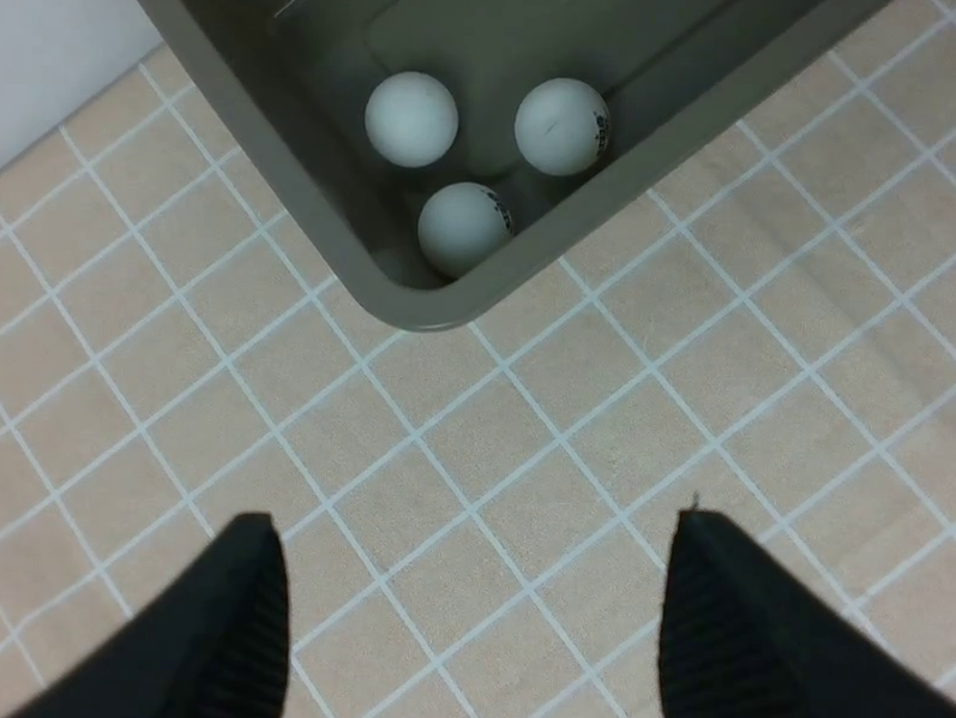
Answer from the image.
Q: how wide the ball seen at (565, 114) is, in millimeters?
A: 38 mm.
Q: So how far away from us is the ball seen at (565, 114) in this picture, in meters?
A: 0.439 m.
